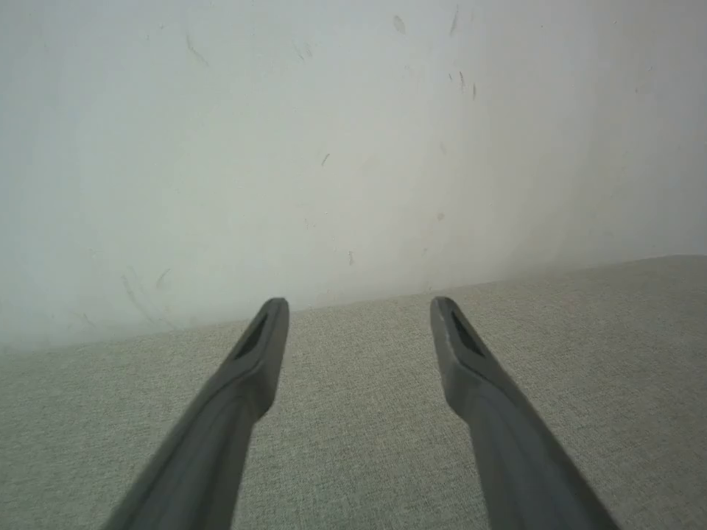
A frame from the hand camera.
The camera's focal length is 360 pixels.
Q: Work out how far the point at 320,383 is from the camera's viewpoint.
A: 24.8 cm from the camera.
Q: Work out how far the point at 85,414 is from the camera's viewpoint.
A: 24.2 cm from the camera.
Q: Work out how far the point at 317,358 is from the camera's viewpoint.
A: 27.2 cm from the camera.
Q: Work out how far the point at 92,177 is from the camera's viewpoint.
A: 37.1 cm from the camera.
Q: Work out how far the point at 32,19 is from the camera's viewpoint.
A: 29.8 cm from the camera.
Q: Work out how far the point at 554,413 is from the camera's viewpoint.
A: 20.7 cm from the camera.
